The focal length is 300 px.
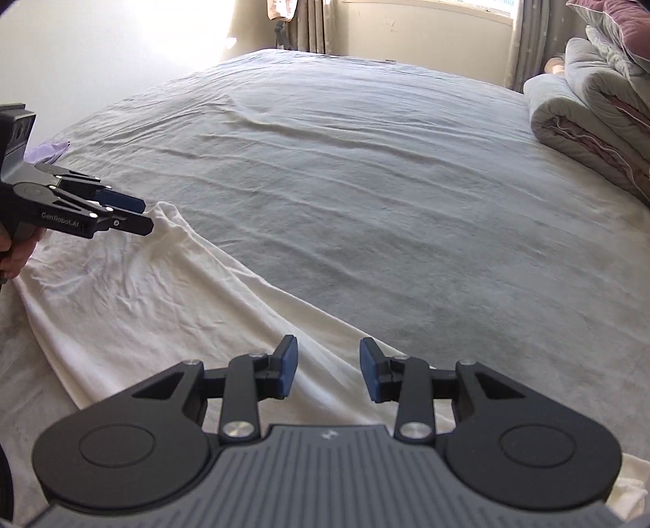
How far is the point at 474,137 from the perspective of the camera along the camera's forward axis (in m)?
0.444

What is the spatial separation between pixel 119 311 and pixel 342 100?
1.881ft

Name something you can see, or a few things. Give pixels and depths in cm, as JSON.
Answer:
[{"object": "cream-white cloth garment", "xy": [135, 291], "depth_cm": 20.5}, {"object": "bed", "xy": [365, 183], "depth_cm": 31.9}]

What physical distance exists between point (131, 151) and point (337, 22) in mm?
2378

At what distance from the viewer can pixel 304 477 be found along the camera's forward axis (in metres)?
0.042

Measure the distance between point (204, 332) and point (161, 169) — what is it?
29.9cm

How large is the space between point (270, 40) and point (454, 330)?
275.6 centimetres

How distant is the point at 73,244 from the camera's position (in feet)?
0.807

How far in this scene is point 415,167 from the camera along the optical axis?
35.0cm

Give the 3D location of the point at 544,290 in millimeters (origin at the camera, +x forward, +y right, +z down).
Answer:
(210, 187, 17)

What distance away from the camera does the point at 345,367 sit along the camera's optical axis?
0.556 feet

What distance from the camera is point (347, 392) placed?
0.158m

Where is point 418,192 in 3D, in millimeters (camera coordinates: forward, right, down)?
(308, 98, -83)

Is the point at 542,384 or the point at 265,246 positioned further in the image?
the point at 265,246

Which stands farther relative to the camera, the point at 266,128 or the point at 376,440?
the point at 266,128

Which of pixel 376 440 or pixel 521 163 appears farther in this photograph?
pixel 521 163

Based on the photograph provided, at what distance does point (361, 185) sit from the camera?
1.034ft

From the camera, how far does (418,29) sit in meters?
1.668
